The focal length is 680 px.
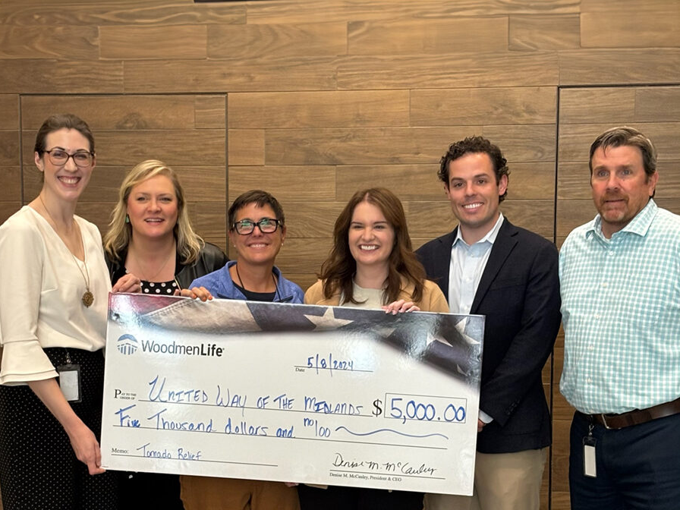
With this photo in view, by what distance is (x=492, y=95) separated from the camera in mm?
3463

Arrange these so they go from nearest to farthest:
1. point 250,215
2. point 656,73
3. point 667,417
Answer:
point 667,417, point 250,215, point 656,73

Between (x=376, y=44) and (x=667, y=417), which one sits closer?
(x=667, y=417)

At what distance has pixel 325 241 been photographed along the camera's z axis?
12.0ft

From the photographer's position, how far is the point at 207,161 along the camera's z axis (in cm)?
367

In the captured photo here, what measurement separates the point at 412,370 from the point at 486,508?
69 centimetres

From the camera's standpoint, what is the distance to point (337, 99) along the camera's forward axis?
11.7ft

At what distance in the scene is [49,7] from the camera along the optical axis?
3709 millimetres

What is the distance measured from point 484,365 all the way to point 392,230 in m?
0.59

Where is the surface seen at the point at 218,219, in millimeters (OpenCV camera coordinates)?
(-656, -190, 3686)

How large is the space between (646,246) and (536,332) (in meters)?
0.46

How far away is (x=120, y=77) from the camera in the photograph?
369cm

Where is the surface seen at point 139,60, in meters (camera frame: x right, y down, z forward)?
(-1.08, -1.04, 3.67)

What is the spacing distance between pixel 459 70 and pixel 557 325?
62.4 inches

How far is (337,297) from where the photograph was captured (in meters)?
2.46

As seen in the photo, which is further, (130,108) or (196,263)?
(130,108)

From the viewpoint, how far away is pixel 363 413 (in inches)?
88.3

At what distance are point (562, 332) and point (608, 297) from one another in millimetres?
1249

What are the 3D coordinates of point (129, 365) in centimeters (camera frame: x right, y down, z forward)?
(-71, 37, 230)

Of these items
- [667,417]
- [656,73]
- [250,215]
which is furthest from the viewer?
[656,73]

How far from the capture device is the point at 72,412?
7.18ft

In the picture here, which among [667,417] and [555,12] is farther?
[555,12]

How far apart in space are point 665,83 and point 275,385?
2497 mm
